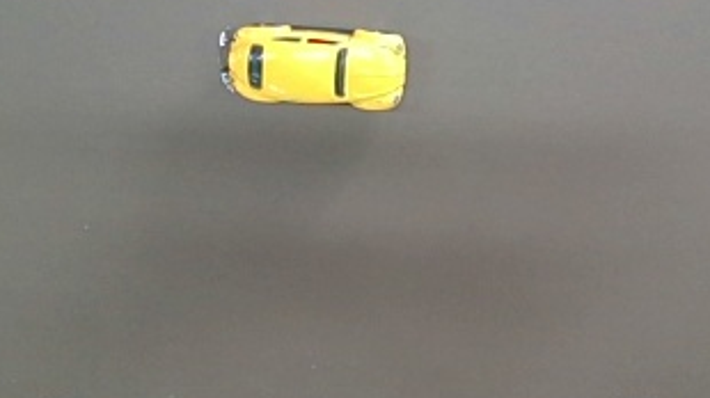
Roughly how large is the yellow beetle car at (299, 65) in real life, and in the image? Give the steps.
Actual size ≈ 10.9 cm
Endpoints: (221, 60), (404, 72)
Apparent size = √((404 - 221)² + (72 - 60)²) = 183 px
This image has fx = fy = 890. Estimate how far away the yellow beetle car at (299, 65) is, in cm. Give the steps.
Distance = focal length × actual size / apparent size = 890 × 10.9 / 183 = 53.0 cm
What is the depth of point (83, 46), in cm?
55.1
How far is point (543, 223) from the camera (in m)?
0.57
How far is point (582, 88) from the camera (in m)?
0.56
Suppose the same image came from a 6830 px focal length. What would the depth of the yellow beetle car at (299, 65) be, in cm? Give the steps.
Distance = focal length × actual size / apparent size = 6830 × 10.9 / 183 = 406.8 cm
